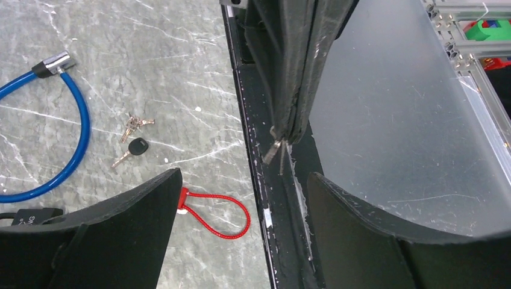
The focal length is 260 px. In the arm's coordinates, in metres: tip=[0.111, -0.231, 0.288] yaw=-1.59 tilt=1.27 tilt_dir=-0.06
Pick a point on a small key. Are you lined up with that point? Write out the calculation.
Small key: at (139, 146)
Where the gripper would land, going straight down: (228, 222)
Gap right in the image ≈ -0.149 m
Gap up in the image ≈ 0.115 m
Image right, in the arm's axes = (cos(yaw), sin(yaw)) = (cos(-1.59), sin(-1.59)) = (-0.019, -1.000)
Image up, in the arm's axes = (-sin(yaw), cos(yaw)) = (1.000, -0.019)
Move = gap right · image right + gap up · image up = -0.149 · (-0.019, -1.000) + 0.115 · (1.000, -0.019) = (0.118, 0.147) m
Target = tip + move = (0.111, -0.231) + (0.118, 0.147) = (0.229, -0.084) m
Length of the move = √(0.118² + 0.147²) = 0.189 m
Lined up (within 0.02 m)? 0.189 ≥ 0.02, so no
